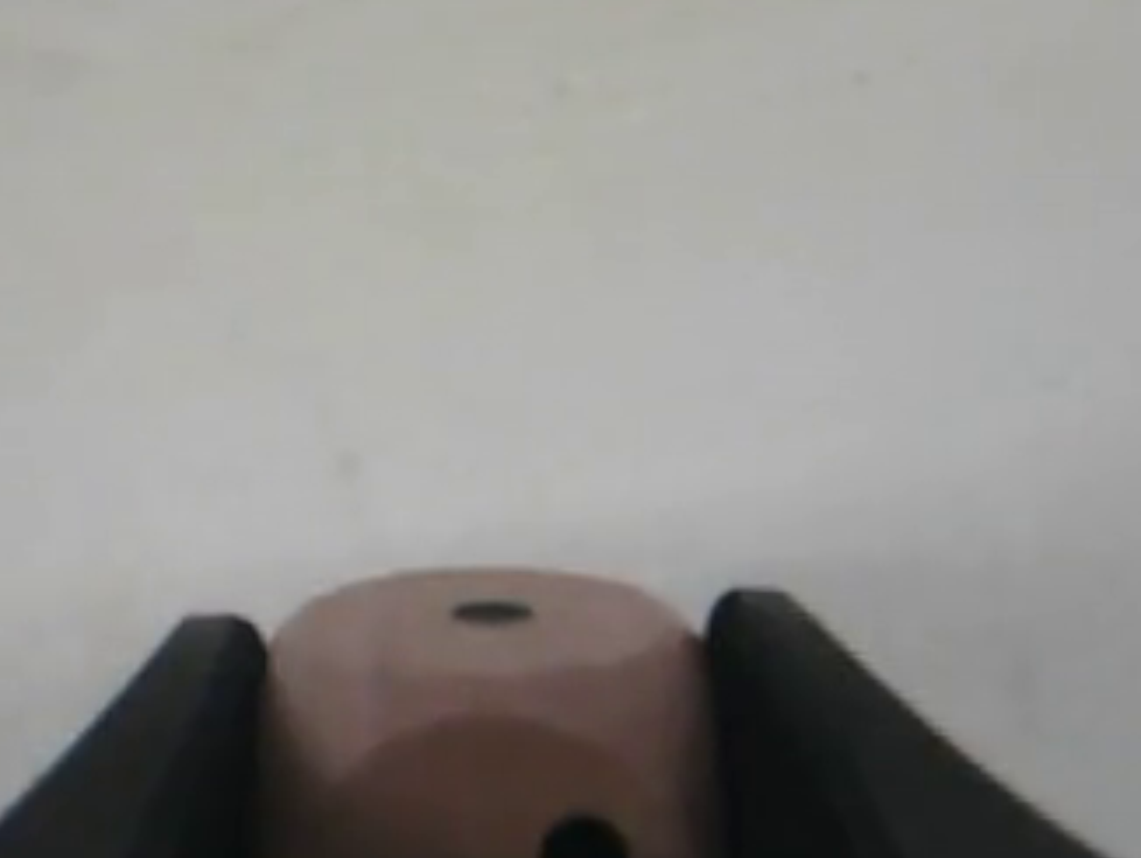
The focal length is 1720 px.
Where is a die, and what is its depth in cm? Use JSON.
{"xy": [484, 782], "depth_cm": 9.6}
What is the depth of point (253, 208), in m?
0.21
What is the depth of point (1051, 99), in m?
0.20
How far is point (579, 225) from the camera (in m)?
0.21
